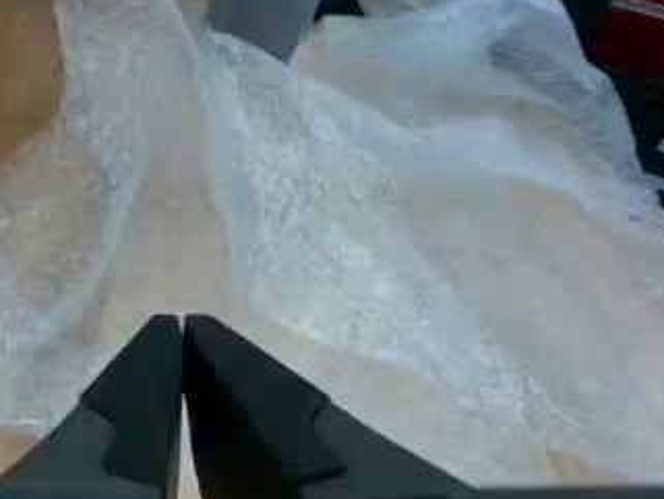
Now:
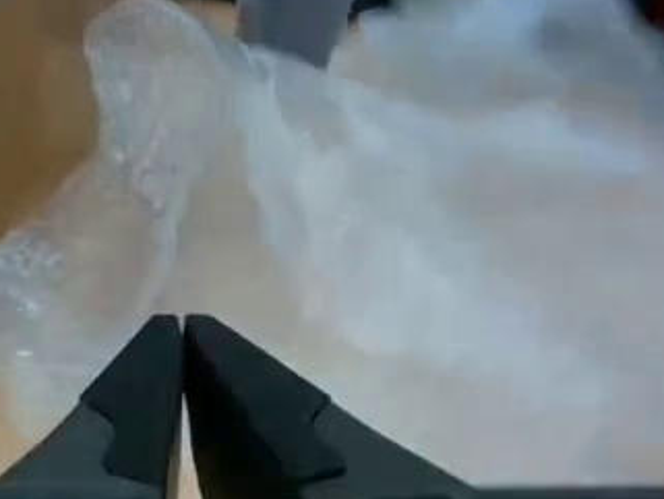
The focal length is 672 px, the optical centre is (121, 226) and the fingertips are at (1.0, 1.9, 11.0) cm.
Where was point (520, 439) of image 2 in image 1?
[454, 433]
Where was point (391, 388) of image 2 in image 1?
[334, 377]
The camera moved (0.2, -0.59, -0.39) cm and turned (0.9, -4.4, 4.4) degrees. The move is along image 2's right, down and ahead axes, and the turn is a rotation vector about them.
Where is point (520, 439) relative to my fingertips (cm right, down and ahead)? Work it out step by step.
Match in image 1: (454, 433)
Lens distortion: small, but the shift is too small to rely on once the turn is undone
Depth ≈ 23.0 cm
Right of the camera ≈ 13.8 cm
Down from the camera ≈ 7.4 cm
From the fingertips = (right, down, depth) − fingertips = (13.8, 7.4, 23.0) − (1.0, 1.9, 11.0) = (12.8, 5.5, 12.0) cm
Between the fingers? no
